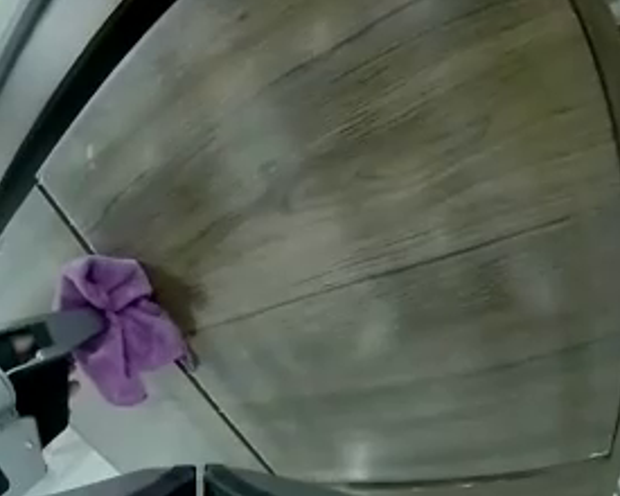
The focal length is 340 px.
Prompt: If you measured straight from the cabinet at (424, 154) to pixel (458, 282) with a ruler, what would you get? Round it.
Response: 3in

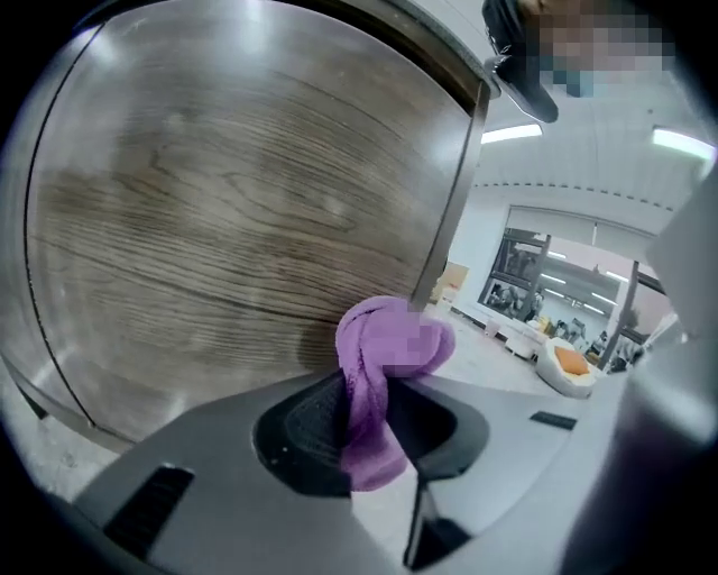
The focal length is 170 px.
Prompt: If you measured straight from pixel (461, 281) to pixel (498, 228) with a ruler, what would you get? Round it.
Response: 54in

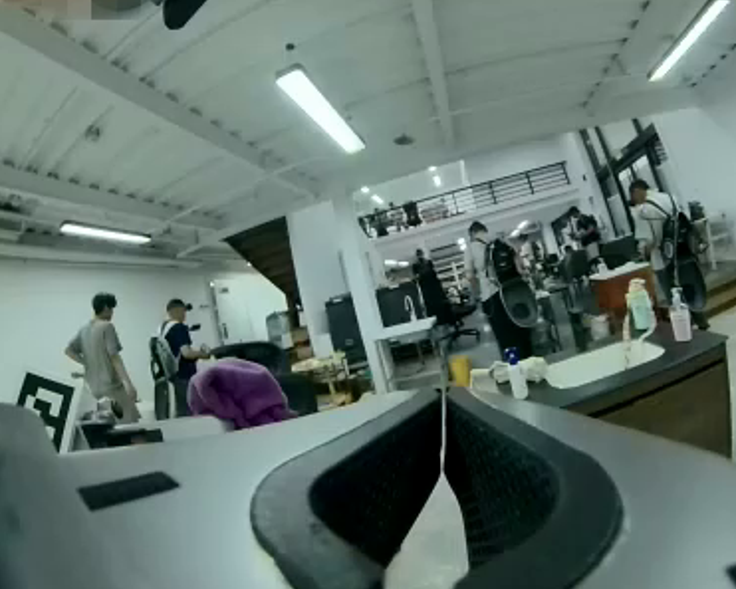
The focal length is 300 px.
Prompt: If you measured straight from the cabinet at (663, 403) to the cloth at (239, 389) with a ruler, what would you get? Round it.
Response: 44in

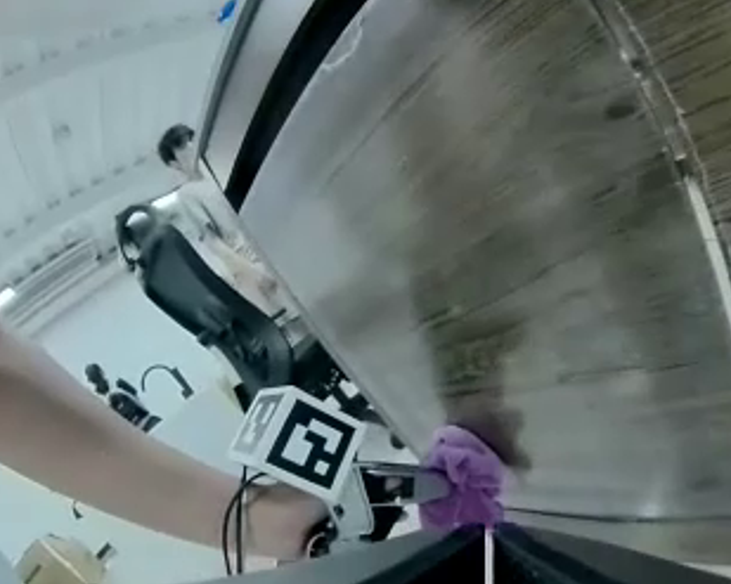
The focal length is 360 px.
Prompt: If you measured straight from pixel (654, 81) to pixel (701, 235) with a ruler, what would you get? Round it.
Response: 3in

